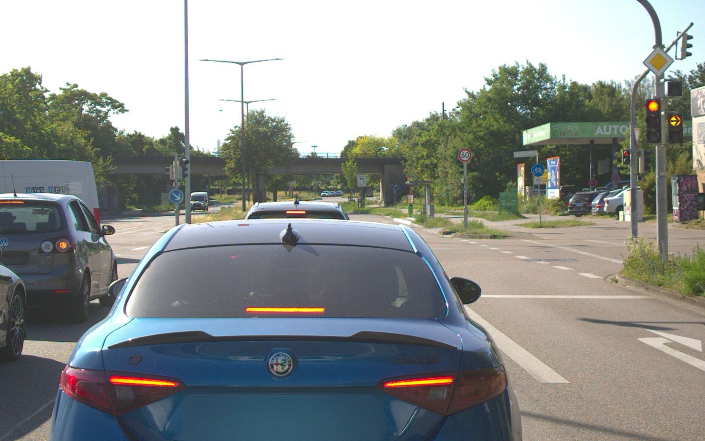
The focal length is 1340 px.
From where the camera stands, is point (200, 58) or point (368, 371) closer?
point (368, 371)

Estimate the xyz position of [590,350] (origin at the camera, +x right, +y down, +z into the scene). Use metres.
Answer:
(2.45, 1.34, 13.89)

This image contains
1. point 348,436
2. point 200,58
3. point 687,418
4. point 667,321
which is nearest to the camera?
point 348,436

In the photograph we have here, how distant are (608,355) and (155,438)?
9418 millimetres

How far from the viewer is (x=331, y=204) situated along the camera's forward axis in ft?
53.7

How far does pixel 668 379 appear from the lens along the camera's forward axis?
11.6 metres

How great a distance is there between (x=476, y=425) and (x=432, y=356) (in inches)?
12.0

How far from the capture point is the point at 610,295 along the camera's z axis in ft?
71.0

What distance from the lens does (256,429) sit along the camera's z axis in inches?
180

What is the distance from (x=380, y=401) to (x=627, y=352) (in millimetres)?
9773

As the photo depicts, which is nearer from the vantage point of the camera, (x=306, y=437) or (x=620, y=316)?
(x=306, y=437)

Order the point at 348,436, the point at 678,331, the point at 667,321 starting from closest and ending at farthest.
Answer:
the point at 348,436, the point at 678,331, the point at 667,321

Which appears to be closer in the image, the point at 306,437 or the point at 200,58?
the point at 306,437

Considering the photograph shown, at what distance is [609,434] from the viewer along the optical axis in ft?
29.3

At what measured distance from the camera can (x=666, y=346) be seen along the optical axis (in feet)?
47.2

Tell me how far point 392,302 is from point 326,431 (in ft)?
2.17

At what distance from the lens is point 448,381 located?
4658mm

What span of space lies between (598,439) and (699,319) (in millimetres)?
9640

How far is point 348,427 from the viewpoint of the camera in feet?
15.0

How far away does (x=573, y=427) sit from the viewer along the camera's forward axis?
9.05 m

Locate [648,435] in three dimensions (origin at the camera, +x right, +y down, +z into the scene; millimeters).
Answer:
(1963, 1417, 8924)

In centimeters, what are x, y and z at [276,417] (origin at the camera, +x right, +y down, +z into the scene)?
(-26, 67, 457)

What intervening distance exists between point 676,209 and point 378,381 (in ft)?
197
